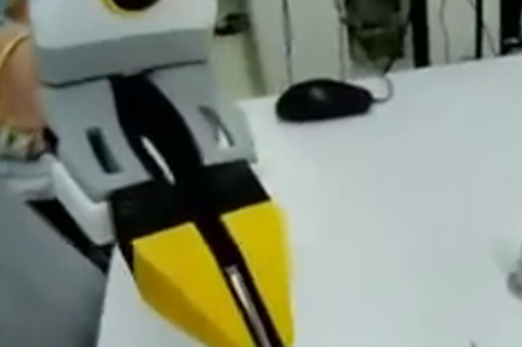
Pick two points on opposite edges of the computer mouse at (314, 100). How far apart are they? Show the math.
Real span ≈ 10.9 cm
Edges: (278, 100), (374, 100)
Span in the image = 374 - 278 = 96 px
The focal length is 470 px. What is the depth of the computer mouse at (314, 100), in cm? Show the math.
Distance from the camera = focal length * real span / span in the image = 470 * 10.9 / 96 = 53.4 cm
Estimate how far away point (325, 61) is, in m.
2.085
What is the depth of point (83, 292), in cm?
34.8
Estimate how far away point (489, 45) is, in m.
2.011
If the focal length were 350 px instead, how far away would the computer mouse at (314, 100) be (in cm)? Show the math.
Distance from the camera = focal length * real span / span in the image = 350 * 10.9 / 96 = 39.7 cm
